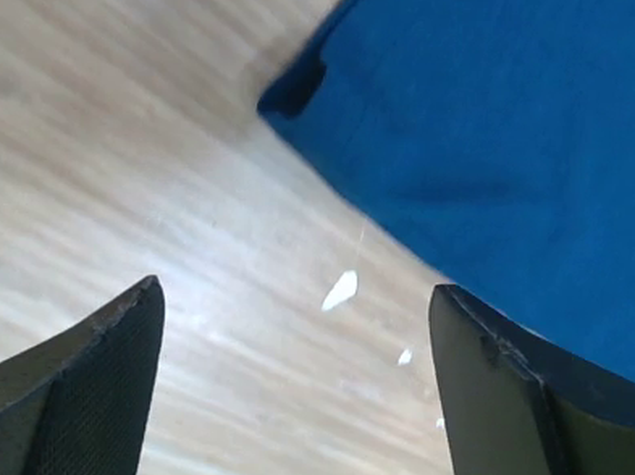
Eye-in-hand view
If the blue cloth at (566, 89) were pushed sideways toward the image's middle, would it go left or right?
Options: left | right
left
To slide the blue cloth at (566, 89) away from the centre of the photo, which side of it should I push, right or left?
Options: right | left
left
